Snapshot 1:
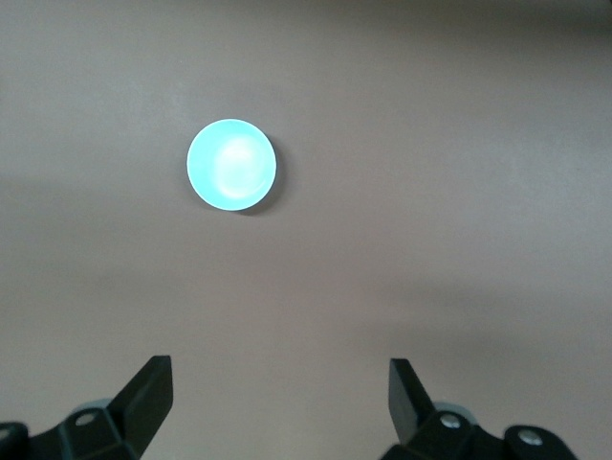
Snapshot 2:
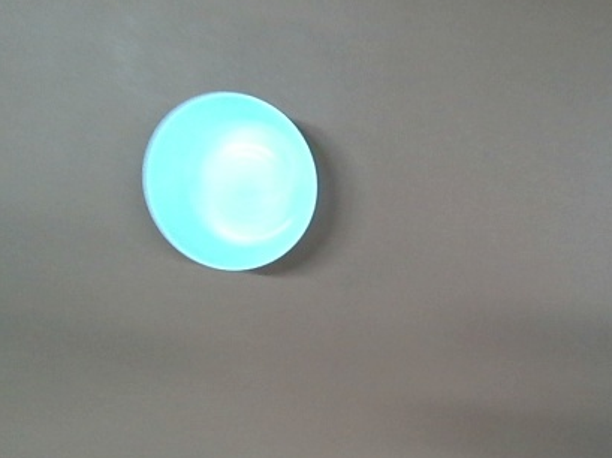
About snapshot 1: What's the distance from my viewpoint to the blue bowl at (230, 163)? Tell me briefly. The blue bowl at (230, 163) sits 20.9 inches from the camera.
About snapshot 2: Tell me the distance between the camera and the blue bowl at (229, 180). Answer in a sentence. By my estimate, the blue bowl at (229, 180) is 17.2 inches from the camera.
